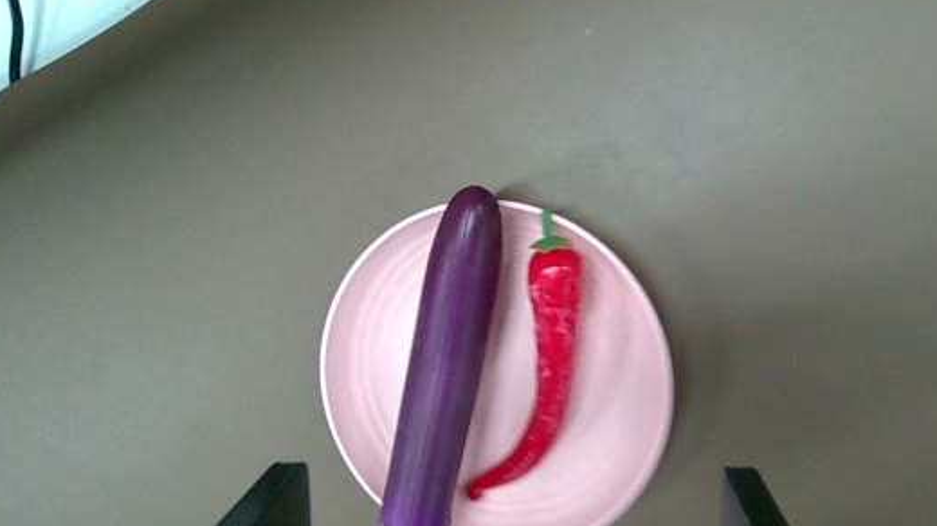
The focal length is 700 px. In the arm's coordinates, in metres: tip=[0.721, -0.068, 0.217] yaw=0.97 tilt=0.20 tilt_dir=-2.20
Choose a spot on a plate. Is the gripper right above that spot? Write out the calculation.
Plate: pixel (611, 316)
Where the gripper would land: (623, 300)
Gap right in the image ≈ -0.007 m
Gap up in the image ≈ -0.010 m
Image right, in the arm's axes = (cos(yaw), sin(yaw)) = (cos(0.97), sin(0.97)) = (0.565, 0.825)
Image up, in the arm's axes = (-sin(yaw), cos(yaw)) = (-0.825, 0.565)
Move = gap right × image right + gap up × image up = -0.007 × (0.565, 0.825) + (-0.010) × (-0.825, 0.565) = (0.004, -0.011) m
New position = tip + move = (0.721, -0.068) + (0.004, -0.011) = (0.725, -0.079) m
Length of the move = √(0.004² + (-0.011)²) = 0.012 m
Lined up (within 0.02 m)? 0.012 < 0.02, so yes
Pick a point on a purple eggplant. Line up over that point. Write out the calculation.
Purple eggplant: pixel (442, 379)
Where the gripper would land: (623, 300)
Gap right in the image ≈ -0.085 m
Gap up in the image ≈ -0.032 m
Image right, in the arm's axes = (cos(yaw), sin(yaw)) = (cos(0.97), sin(0.97)) = (0.565, 0.825)
Image up, in the arm's axes = (-sin(yaw), cos(yaw)) = (-0.825, 0.565)
Move = gap right × image right + gap up × image up = -0.085 × (0.565, 0.825) + (-0.032) × (-0.825, 0.565) = (-0.022, -0.088) m
New position = tip + move = (0.721, -0.068) + (-0.022, -0.088) = (0.699, -0.156) m
Length of the move = √((-0.022)² + (-0.088)²) = 0.091 m
Lined up before the move (within 0.02 m)? 0.091 ≥ 0.02, so no
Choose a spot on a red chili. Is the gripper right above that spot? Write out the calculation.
Red chili: pixel (548, 371)
Where the gripper would land: (623, 300)
Gap right in the image ≈ -0.037 m
Gap up in the image ≈ -0.035 m
Image right, in the arm's axes = (cos(yaw), sin(yaw)) = (cos(0.97), sin(0.97)) = (0.565, 0.825)
Image up, in the arm's axes = (-sin(yaw), cos(yaw)) = (-0.825, 0.565)
Move = gap right × image right + gap up × image up = -0.037 × (0.565, 0.825) + (-0.035) × (-0.825, 0.565) = (0.008, -0.050) m
New position = tip + move = (0.721, -0.068) + (0.008, -0.050) = (0.729, -0.118) m
Length of the move = √(0.008² + (-0.050)²) = 0.051 m
Lined up (within 0.02 m)? 0.051 ≥ 0.02, so no
